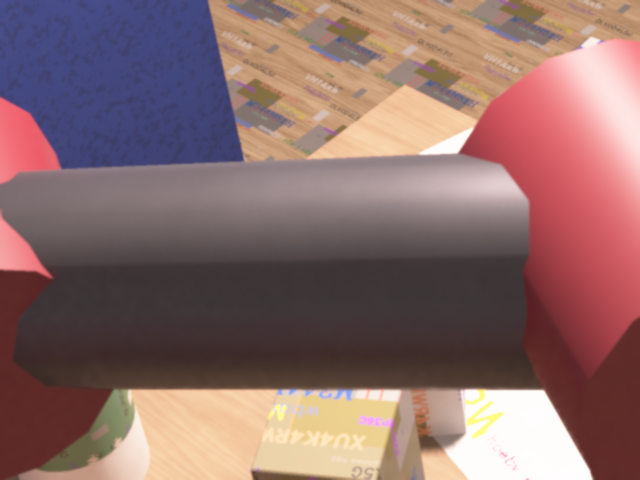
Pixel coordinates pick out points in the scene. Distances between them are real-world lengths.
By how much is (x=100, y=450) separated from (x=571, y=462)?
0.262 metres

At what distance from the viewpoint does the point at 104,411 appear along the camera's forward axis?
1048mm

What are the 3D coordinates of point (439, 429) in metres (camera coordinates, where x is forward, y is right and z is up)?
(1.089, 0.068, -0.108)

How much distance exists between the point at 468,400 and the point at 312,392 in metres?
0.172

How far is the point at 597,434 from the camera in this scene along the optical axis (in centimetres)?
60.3

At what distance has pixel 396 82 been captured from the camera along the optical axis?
2579 millimetres

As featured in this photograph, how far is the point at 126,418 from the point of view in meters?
1.071

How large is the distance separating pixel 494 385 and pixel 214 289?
0.102 metres

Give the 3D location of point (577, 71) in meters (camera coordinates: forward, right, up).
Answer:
(0.651, 0.088, 0.057)

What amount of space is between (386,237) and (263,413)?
1.629 feet

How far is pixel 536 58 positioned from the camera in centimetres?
257.2

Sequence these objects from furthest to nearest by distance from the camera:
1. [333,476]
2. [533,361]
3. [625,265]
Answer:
[333,476]
[533,361]
[625,265]

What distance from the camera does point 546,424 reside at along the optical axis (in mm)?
1087

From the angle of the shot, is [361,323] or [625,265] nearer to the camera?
[625,265]

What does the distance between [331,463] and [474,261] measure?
1.037ft

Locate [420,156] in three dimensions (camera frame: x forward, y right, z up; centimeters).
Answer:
(67.4, 3.6, 3.0)

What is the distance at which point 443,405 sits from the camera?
1.075 metres

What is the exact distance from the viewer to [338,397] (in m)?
0.959

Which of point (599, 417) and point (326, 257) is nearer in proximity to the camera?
point (599, 417)

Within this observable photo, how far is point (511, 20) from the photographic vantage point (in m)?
2.644

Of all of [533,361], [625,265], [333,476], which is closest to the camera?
[625,265]

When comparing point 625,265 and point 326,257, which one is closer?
point 625,265

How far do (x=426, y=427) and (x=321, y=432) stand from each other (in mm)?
157
